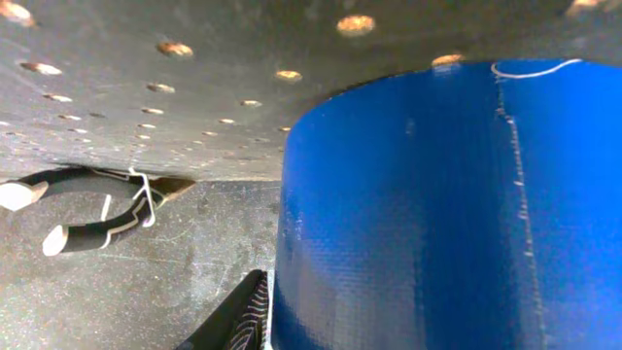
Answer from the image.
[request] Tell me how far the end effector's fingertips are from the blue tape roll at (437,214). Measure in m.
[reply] 0.058
